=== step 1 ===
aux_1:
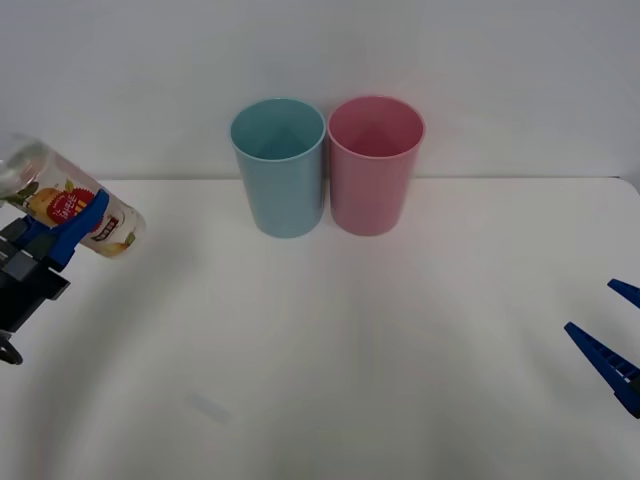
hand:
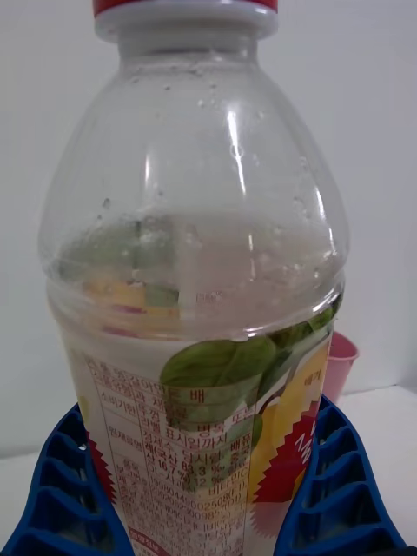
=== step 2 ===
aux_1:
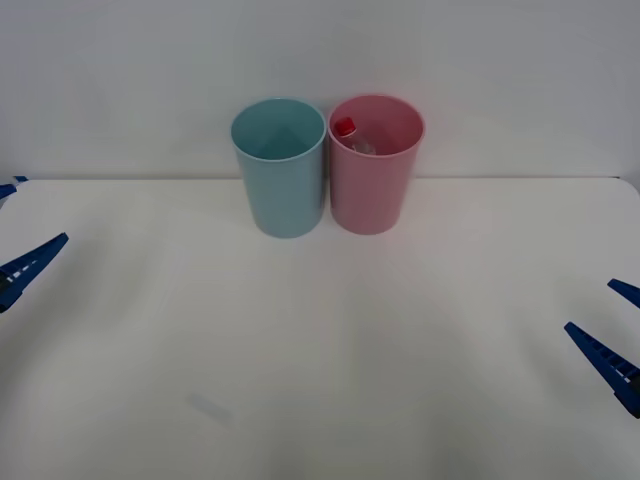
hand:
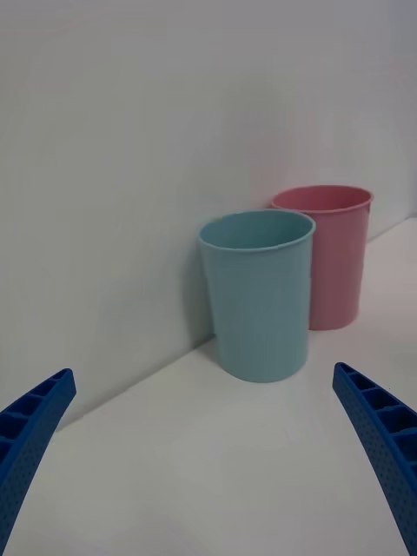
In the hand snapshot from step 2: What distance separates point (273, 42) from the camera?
around 51.6 centimetres

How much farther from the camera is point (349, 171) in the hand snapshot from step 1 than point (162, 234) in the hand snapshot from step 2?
9.7 centimetres

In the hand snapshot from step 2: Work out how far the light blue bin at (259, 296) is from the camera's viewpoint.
around 45.0 centimetres

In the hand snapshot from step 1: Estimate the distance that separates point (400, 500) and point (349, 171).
around 55.5 centimetres

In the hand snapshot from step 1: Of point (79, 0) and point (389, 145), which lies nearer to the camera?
point (79, 0)

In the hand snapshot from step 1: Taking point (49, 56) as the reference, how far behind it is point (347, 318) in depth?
around 40.0 centimetres

